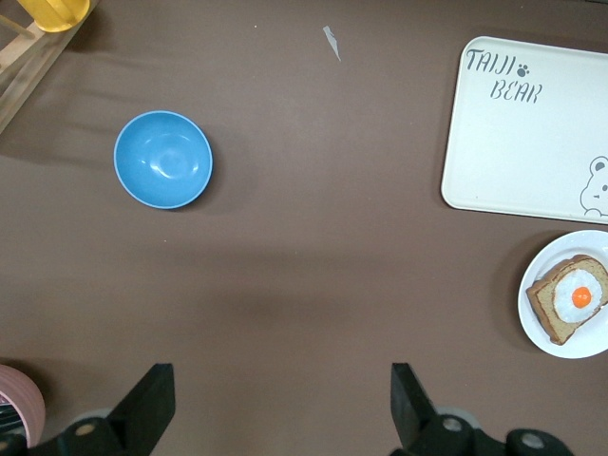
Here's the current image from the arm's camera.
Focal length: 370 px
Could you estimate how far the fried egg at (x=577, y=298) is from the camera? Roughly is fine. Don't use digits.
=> Twenty-four inches
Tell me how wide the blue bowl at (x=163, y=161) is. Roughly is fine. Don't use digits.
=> Five inches
